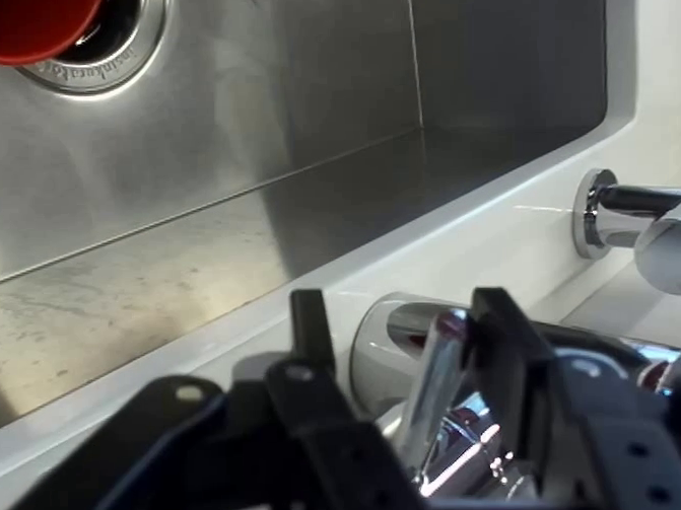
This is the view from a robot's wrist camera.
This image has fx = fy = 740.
how far the surface at [263, 133] from the surface at [581, 214]
A) 34.9cm
B) 62.3cm
C) 111.4cm
D) 19.5cm
D)
Along the viewing direction, how far away is the surface at [641, 163]?
A) 50.7cm
B) 18.2cm
C) 30.4cm
A)
So is the surface at [263, 133] further from the camera than 30cm, would you say?
A) Yes
B) No
A)
In this picture, how far from the camera is the surface at [581, 214]?
A) 23.0cm
B) 81.7cm
C) 43.4cm
D) 153.7cm
C)
